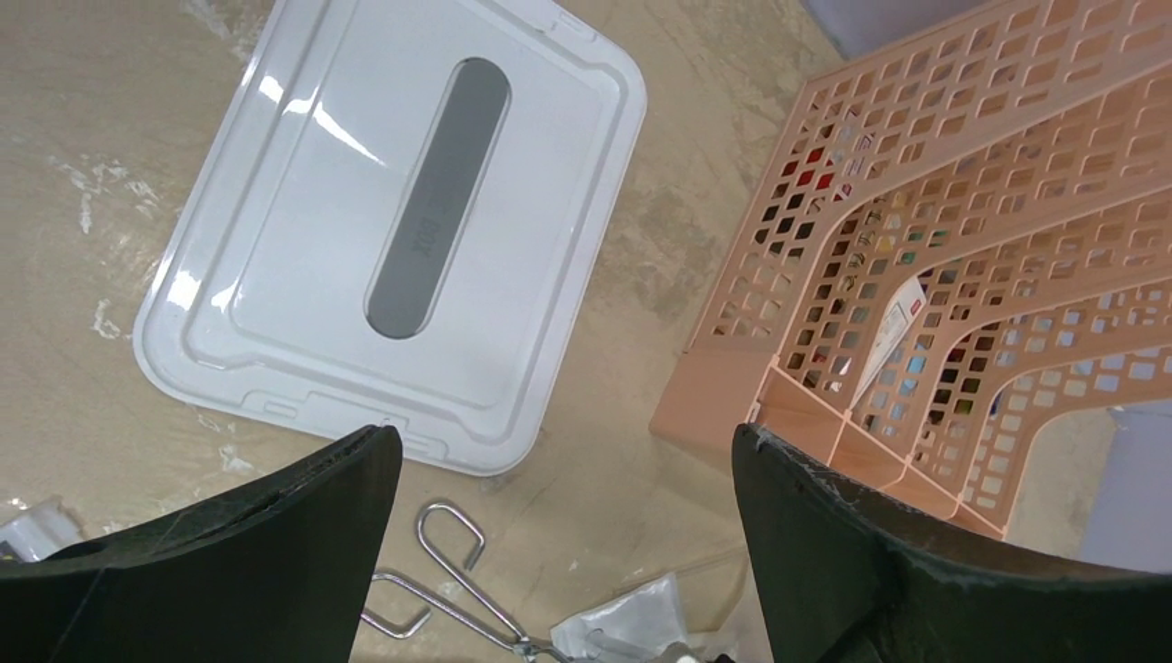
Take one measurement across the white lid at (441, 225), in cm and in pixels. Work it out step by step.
Physical size ≈ 21.2 cm
Edge pixels: (212, 149), (588, 275)
Size in the image = √((588 − 212)² + (275 − 149)²) = 397 px
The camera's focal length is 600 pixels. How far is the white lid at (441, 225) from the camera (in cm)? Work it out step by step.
Distance from the camera = focal length × physical size ÷ size in the image = 600 × 21.2 ÷ 397 = 32.0 cm
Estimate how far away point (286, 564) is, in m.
0.093
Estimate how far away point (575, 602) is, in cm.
40.4
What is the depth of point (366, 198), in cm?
31.7
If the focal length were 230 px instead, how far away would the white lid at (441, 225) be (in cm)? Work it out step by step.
Distance from the camera = focal length × physical size ÷ size in the image = 230 × 21.2 ÷ 397 = 12.3 cm
